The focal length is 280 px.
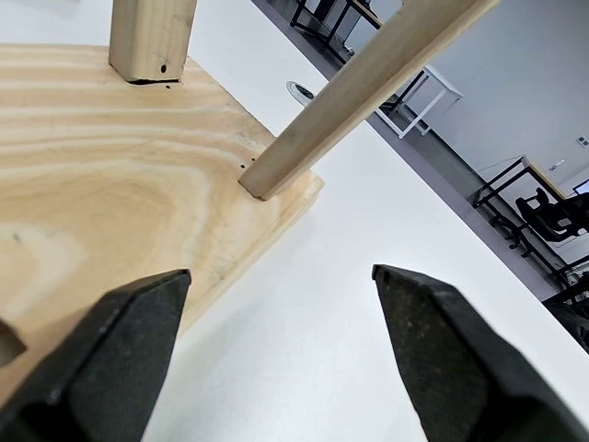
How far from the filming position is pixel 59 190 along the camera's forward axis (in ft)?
0.31

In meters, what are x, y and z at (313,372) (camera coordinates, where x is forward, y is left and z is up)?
(0.135, -0.010, -0.063)

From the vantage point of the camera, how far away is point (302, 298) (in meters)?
0.16

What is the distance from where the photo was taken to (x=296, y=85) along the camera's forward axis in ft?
1.13

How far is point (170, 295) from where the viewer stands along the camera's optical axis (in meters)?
0.09

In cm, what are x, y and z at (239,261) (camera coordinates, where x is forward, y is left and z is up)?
(11.8, 2.2, -0.8)

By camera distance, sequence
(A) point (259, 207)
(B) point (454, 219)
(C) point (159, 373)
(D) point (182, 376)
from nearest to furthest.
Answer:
(C) point (159, 373) → (D) point (182, 376) → (A) point (259, 207) → (B) point (454, 219)

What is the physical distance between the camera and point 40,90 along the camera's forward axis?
11.4 centimetres

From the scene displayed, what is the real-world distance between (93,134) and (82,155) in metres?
0.01

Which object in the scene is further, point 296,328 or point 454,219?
point 454,219

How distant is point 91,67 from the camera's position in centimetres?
13.6

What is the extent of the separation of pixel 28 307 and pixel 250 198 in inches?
3.69

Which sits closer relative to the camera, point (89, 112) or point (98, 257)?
point (98, 257)

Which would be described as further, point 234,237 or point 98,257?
point 234,237

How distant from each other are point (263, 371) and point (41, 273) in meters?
0.09

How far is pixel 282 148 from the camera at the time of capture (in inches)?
5.01

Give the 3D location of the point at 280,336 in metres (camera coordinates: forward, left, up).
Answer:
(0.137, 0.006, -0.047)

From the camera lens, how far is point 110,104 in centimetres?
13.0

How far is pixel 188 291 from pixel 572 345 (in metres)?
0.43

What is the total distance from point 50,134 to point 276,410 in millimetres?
140

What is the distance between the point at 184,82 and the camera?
6.71 inches

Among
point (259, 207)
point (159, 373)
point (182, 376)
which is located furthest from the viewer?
point (259, 207)

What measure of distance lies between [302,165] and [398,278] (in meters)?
0.07
